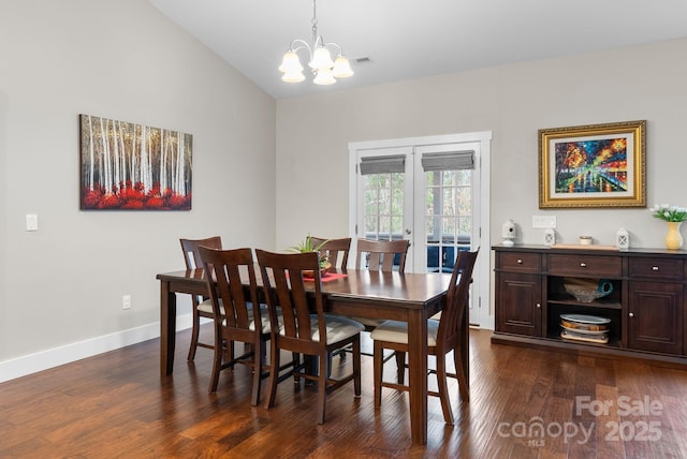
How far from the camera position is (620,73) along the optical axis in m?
4.24

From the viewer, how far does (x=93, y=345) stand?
3.97 metres

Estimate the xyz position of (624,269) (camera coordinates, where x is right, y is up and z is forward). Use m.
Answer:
(2.32, -0.33, 3.81)

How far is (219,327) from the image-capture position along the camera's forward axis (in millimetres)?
3068

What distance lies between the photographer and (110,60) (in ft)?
13.3

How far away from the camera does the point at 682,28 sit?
3.88 meters

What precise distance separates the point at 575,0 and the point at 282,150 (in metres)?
3.69

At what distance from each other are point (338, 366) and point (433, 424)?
113 centimetres

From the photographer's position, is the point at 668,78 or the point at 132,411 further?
the point at 668,78

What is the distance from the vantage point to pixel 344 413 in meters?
2.78

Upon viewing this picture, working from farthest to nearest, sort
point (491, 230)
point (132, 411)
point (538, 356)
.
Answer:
point (491, 230), point (538, 356), point (132, 411)

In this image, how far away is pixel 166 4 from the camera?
172 inches

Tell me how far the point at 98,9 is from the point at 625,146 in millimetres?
4818

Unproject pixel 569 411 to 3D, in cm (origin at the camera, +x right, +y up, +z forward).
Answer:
(137, -110, 279)

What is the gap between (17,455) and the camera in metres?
2.33

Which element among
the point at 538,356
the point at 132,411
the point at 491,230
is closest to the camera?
the point at 132,411

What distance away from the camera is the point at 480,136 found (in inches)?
192

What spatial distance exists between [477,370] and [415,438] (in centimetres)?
132

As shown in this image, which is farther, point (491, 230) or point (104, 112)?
point (491, 230)

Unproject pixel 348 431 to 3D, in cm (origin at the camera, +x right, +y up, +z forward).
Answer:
(3, -112, 255)

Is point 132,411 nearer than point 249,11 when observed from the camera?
Yes

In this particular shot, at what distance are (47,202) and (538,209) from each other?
14.4 ft

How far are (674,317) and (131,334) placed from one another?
464 cm
